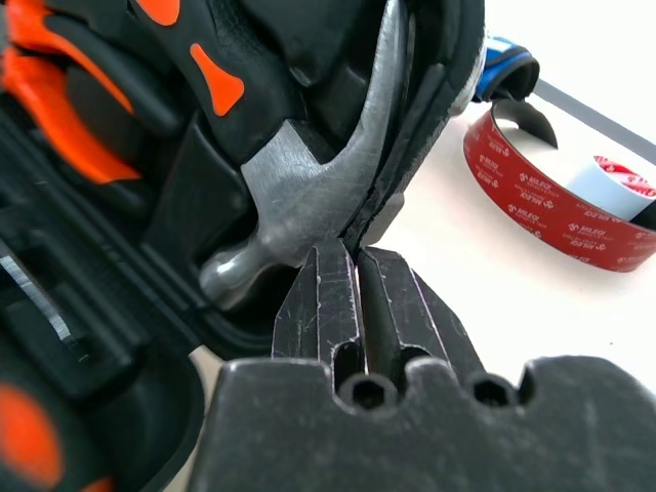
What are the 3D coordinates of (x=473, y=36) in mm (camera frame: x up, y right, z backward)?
(47, 33, -89)

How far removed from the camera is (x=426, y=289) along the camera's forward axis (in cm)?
7.9

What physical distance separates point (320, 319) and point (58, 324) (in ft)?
0.395

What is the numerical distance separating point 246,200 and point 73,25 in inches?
3.65

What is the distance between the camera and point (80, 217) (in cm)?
15.0

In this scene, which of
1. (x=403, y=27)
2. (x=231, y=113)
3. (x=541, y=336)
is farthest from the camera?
(x=541, y=336)

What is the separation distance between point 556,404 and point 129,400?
137mm

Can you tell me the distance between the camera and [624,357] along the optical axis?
0.268 m

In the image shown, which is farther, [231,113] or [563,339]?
[563,339]

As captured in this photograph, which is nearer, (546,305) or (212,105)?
(212,105)

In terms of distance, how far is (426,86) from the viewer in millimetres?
93

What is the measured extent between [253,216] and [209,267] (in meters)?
0.025

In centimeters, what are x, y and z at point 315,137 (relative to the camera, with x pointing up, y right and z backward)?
(2.9, -0.3, -11.1)

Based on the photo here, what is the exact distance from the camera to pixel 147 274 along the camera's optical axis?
145 millimetres

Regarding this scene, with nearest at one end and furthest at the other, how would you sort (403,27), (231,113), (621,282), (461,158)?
1. (403,27)
2. (231,113)
3. (621,282)
4. (461,158)

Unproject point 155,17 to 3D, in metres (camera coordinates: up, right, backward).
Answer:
(0.070, -0.052, -0.124)

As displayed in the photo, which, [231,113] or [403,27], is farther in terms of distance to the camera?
[231,113]

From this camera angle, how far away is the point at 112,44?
0.134 meters

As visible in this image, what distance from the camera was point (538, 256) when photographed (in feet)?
1.066

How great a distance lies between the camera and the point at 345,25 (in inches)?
3.97

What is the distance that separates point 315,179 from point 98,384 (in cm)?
10.1

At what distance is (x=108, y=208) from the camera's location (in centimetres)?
15.0
